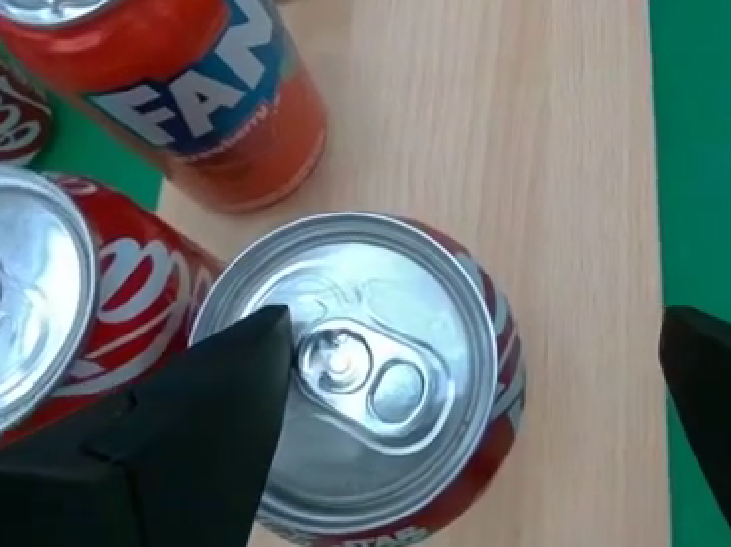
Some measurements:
Input: Sweeping right in the camera image, does the gripper travel away from or toward the red can near 16,290?
a) toward
b) away from
Output: b)
Input: Listing the pale printed can near 402,418 and the red can near 16,290 by position from left to right, someone accidentally reversed the order. Which ended up last, the pale printed can near 402,418 or the red can near 16,290?
a) the red can
b) the pale printed can
Output: a)
